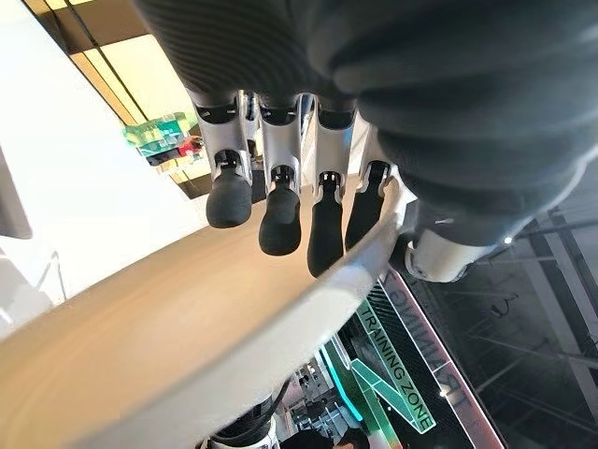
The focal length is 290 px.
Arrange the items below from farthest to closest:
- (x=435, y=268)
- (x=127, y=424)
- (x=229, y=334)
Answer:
(x=229, y=334)
(x=435, y=268)
(x=127, y=424)

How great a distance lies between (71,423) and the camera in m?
0.124

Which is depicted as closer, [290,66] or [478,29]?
[478,29]

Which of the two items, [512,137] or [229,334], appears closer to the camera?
[512,137]

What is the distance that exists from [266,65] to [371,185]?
0.076 m

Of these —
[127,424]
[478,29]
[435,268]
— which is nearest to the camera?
[478,29]

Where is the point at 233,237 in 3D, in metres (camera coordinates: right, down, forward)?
(-0.056, -0.003, 0.227)

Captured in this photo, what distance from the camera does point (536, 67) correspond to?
0.148ft

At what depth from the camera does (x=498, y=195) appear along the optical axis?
6.8 cm

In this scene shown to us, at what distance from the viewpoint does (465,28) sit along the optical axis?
44 millimetres

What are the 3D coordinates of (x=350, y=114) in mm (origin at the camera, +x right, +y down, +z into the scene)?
(19, -54, 124)

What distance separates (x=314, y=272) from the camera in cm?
12.0

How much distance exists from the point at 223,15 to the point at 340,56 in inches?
1.11

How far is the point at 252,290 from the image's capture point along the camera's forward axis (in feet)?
0.611

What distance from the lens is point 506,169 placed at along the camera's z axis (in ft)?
0.203

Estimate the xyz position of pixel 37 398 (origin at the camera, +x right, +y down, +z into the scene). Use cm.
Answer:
(-12.3, 7.2, 13.3)

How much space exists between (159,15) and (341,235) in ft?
0.301

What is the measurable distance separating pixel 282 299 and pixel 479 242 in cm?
11.7

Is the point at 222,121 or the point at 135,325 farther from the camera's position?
the point at 135,325

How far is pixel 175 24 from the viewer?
0.219 ft

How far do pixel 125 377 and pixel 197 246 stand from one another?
10.1 cm

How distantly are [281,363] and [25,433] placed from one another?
0.125 meters

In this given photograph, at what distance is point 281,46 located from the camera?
0.219 ft
